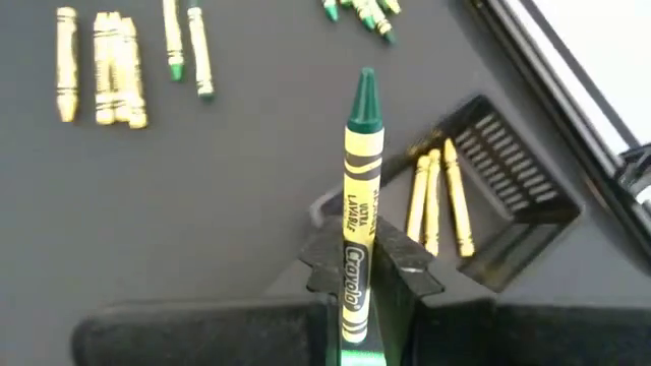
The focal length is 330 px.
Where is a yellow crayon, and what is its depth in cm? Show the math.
Location: (455, 184)
Opposite edges: (447, 139), (468, 256)
Size in pixels = √((468 - 447)² + (256 - 139)²) = 119 px
Actual size ≈ 9.2 cm
Depth = focal length · actual size / size in pixels = 330 · 9.2 / 119 = 25.5 cm
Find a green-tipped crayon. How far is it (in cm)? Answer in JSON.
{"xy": [364, 130], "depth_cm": 7.9}
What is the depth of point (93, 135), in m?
0.23
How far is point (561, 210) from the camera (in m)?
0.23
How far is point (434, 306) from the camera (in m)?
0.06
